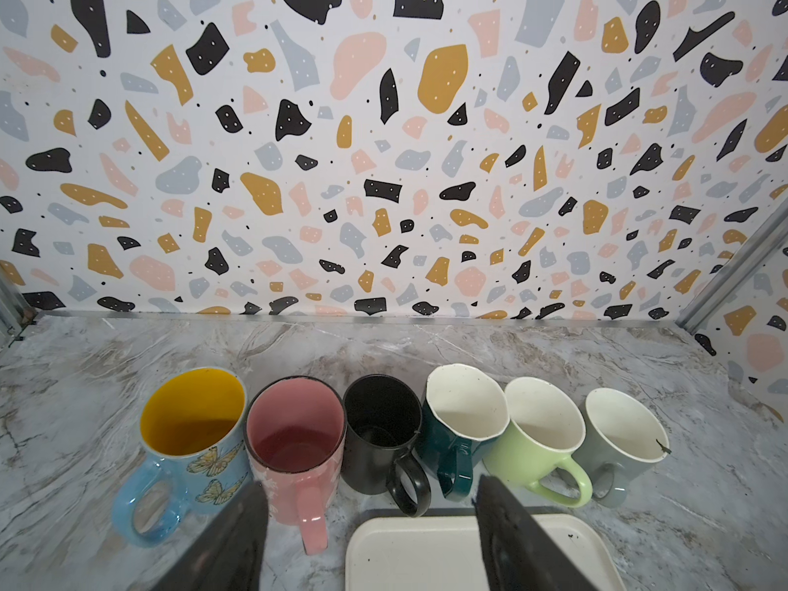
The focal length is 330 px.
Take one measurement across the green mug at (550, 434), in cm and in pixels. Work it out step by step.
Actual size ≈ 10.8 cm
Edge pixels: (533, 491), (563, 392)
Size in the image = √((563 − 533)² + (491 − 392)²) = 103 px
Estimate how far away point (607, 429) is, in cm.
39.0
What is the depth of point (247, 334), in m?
0.503
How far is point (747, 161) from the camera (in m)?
0.496
